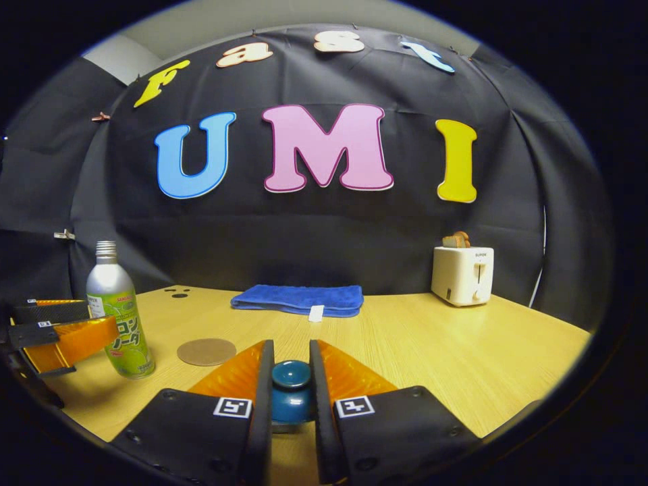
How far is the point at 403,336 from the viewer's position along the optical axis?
1.180 ft

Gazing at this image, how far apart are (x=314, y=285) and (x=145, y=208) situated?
2.269ft

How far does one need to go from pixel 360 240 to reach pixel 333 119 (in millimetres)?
421

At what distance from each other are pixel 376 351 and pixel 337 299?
254 mm

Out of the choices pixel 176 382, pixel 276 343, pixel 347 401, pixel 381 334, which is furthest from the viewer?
pixel 381 334

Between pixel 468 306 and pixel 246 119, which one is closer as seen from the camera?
pixel 468 306

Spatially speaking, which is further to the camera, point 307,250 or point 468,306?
point 307,250

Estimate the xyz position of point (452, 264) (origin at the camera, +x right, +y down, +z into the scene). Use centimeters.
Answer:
(35.0, 6.3, 51.0)

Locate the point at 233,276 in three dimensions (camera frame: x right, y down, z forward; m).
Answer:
(-0.303, 0.129, 0.679)

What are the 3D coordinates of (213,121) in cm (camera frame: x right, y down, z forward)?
(-33.5, -45.7, 52.9)

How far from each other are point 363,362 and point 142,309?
0.572 meters

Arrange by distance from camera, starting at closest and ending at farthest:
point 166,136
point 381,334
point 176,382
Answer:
point 176,382
point 381,334
point 166,136

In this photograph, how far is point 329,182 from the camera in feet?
1.949

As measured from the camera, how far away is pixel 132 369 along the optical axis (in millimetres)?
140

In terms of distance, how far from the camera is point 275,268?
2.187 ft

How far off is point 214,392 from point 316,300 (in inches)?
19.73

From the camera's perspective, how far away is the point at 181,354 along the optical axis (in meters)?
0.240

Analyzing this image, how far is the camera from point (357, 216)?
0.620 metres

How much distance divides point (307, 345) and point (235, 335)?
0.469 feet

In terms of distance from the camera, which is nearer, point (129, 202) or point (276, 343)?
point (276, 343)

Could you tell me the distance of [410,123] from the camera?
53.7cm

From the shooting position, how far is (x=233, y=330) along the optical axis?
37.8 centimetres

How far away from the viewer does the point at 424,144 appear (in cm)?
55.1
